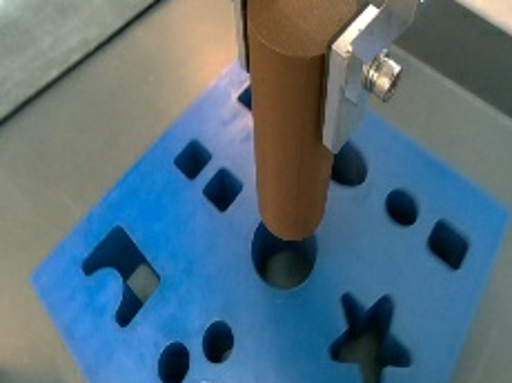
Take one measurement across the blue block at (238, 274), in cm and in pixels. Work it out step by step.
Real size ≈ 24.7 cm
Opposite edges: (85, 216), (457, 358)
Size in pixels = √((457 - 85)² + (358 - 216)²) = 398 px
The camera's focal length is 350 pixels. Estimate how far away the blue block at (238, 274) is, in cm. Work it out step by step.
Distance from the camera = focal length × real size / size in pixels = 350 × 24.7 / 398 = 21.7 cm
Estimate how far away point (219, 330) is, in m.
0.212
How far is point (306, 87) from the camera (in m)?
0.123
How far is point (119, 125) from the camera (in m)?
0.347
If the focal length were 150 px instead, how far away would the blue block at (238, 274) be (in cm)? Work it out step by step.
Distance from the camera = focal length × real size / size in pixels = 150 × 24.7 / 398 = 9.3 cm
